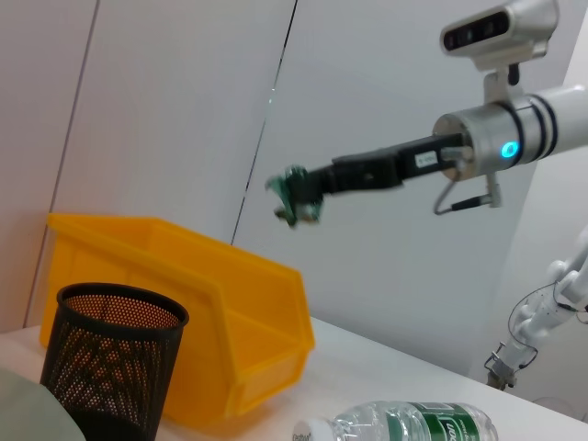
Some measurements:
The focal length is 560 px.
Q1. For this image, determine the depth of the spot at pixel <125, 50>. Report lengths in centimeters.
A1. It's roughly 54.2 cm from the lens.

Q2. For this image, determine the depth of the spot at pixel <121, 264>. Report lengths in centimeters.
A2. It's roughly 44.5 cm from the lens.

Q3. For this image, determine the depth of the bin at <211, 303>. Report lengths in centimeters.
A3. It's roughly 40.5 cm from the lens.

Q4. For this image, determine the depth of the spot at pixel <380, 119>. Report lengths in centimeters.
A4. It's roughly 82.5 cm from the lens.

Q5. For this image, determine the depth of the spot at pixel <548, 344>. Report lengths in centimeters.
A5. It's roughly 219.1 cm from the lens.

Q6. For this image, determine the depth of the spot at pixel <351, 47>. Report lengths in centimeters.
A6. It's roughly 83.0 cm from the lens.

